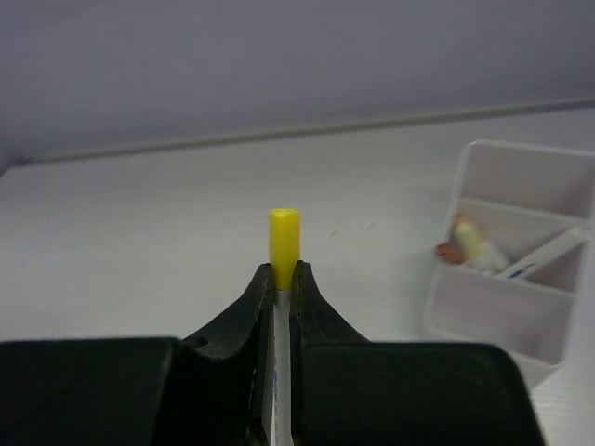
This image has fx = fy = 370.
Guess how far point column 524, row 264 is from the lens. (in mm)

282 millimetres

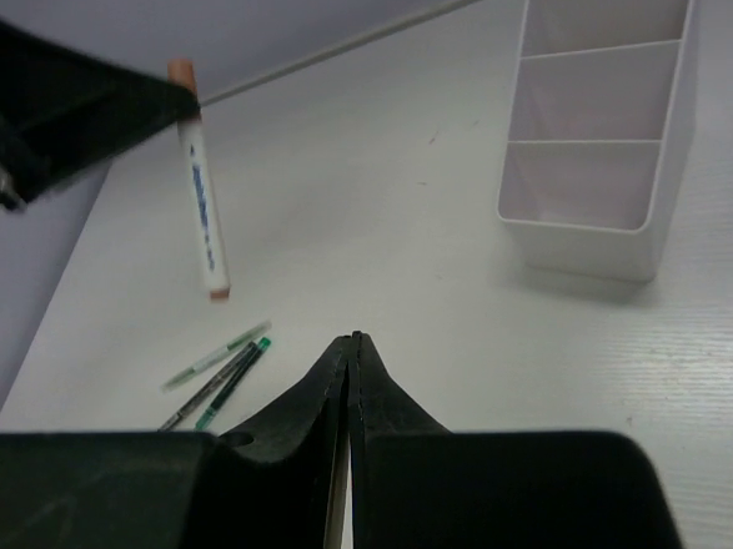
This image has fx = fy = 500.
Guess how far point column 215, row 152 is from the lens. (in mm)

701 millimetres

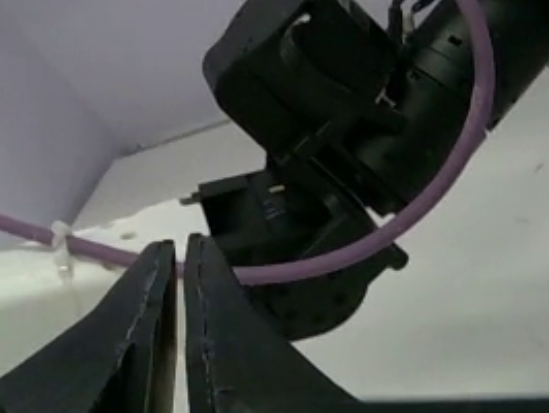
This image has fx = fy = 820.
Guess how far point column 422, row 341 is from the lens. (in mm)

547 millimetres

